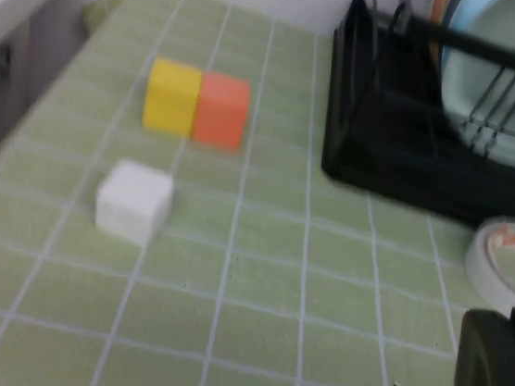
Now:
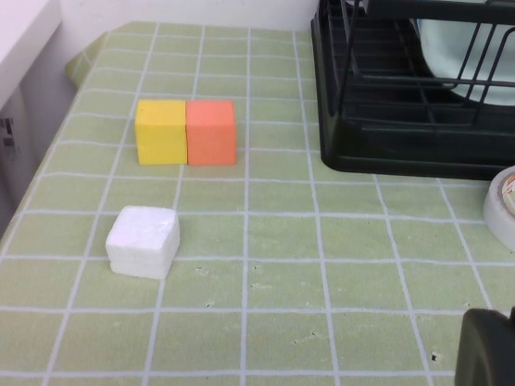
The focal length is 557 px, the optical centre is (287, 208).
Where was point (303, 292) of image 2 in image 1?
[281, 293]
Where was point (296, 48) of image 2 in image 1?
[317, 51]
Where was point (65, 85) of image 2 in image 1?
[76, 28]
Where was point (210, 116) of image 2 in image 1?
[226, 96]
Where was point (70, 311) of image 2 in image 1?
[45, 257]
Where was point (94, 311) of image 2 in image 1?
[68, 262]
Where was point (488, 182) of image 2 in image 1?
[475, 230]
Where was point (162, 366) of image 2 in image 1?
[128, 334]
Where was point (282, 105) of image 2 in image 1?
[293, 104]
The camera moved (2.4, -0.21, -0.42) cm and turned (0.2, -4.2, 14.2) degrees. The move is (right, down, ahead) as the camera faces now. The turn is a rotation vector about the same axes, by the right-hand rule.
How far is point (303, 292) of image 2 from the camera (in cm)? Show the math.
Match in image 1: (281, 293)
Lens distortion: small
With the camera's turn undone = (281, 293) rotated by (-0.2, 4.2, -14.2) degrees = (343, 289)
Disparity in x = 343 - 303 = 40 px
Pixels from centre = 343 - 287 = 56 px
Depth = (focal length * move right - pixels from centre * move ahead) / disparity = (557 * 2.4 - 56 * (-0.42)) / 40 = (1336.8 - (-23.52)) / 40 = 1360.32 / 40 = 34.0 cm
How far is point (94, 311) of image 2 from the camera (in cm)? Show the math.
Match in image 1: (68, 262)
Lens distortion: small
With the camera's turn undone = (68, 262) rotated by (-0.2, 4.2, -14.2) degrees = (133, 308)
Disparity in x = 133 - 94 = 39 px
Pixels from centre = 133 - 287 = -154 px
Depth = (focal length * move right - pixels from centre * move ahead) / disparity = (557 * 2.4 - (-154) * (-0.42)) / 39 = (1336.8 - 64.68) / 39 = 1272.12 / 39 = 32.6 cm
